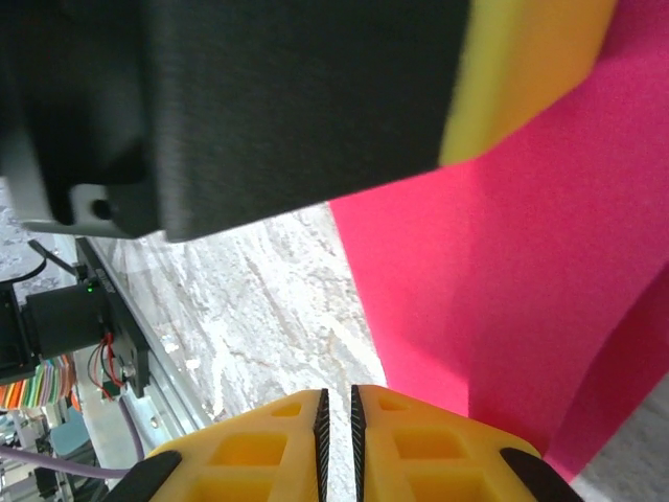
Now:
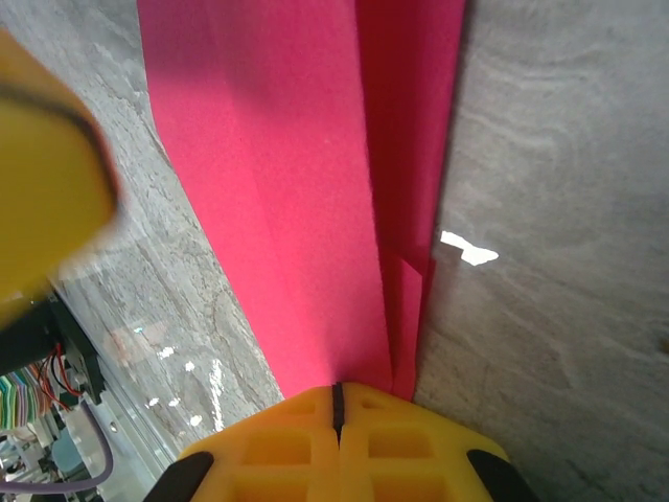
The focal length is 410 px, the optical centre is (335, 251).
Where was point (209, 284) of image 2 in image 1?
[334, 309]
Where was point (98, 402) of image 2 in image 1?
[141, 395]
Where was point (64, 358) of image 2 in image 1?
[111, 347]
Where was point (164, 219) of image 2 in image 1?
[292, 240]
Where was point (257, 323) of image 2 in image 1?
[394, 355]
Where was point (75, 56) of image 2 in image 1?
hidden
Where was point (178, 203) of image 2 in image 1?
[316, 229]
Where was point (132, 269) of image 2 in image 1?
[230, 278]
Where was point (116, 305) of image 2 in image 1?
[195, 309]
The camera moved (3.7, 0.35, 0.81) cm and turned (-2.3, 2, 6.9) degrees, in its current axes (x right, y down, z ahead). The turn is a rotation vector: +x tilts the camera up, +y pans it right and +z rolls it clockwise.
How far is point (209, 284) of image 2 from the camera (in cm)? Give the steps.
Match in image 1: (334, 309)
Lens distortion: small
With the camera's turn undone = (334, 309) rotated by (2.3, -2, -6.9) degrees = (326, 293)
Parallax in x = 326 - 209 = 117 px
Pixels from centre = 326 - 335 = -9 px
Depth = (focal length * move right - pixels from centre * move ahead) / parallax = (410 * 3.7 - (-9) * 0.81) / 117 = (1517 - (-7.29)) / 117 = 1524.29 / 117 = 13.0 cm
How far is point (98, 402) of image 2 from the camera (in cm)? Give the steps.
Match in image 1: (141, 395)
Lens distortion: small
With the camera's turn undone = (141, 395) rotated by (2.3, -2, -6.9) degrees = (144, 402)
Parallax in x = 144 - 98 = 46 px
Pixels from centre = 144 - 335 = -191 px
Depth = (focal length * move right - pixels from centre * move ahead) / parallax = (410 * 3.7 - (-191) * 0.81) / 46 = (1517 - (-154.71)) / 46 = 1671.71 / 46 = 36.3 cm
